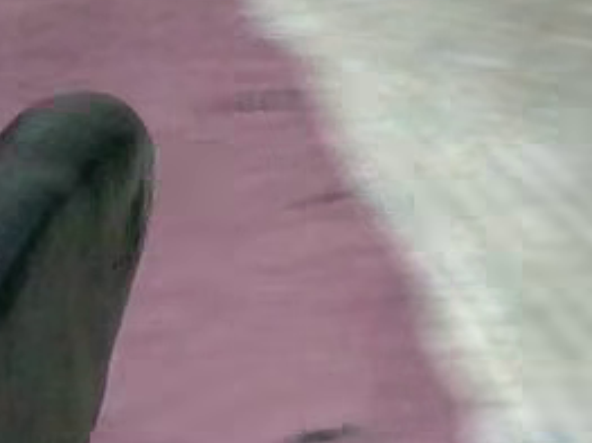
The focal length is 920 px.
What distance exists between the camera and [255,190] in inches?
29.02

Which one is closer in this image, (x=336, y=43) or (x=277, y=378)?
(x=277, y=378)

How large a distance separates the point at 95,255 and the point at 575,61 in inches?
36.10

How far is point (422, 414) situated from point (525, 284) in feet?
0.541

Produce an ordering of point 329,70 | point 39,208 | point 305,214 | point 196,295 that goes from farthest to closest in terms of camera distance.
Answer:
point 329,70 → point 305,214 → point 196,295 → point 39,208

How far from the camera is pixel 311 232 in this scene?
69.7 centimetres

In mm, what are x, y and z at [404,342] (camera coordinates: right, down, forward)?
(72, 79, 611)

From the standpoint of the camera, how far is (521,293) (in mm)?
670

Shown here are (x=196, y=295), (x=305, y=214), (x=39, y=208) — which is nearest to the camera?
(x=39, y=208)

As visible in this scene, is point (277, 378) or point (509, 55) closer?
point (277, 378)

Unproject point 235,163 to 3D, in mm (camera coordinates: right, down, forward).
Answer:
(-50, -49, 762)

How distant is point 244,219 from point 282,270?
0.065 metres

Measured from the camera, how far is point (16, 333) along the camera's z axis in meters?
0.071

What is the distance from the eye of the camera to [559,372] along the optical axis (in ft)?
2.010

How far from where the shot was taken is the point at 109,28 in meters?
0.916

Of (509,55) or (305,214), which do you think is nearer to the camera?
(305,214)

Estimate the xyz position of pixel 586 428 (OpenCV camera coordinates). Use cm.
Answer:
(18.3, 13.0, 57.8)

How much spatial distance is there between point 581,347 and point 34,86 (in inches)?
20.70

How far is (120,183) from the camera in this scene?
3.67 inches

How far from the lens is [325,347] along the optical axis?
0.608 meters

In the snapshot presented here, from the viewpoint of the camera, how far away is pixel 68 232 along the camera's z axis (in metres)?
0.079

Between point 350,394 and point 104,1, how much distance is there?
1.842ft

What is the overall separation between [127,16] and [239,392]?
1.619ft
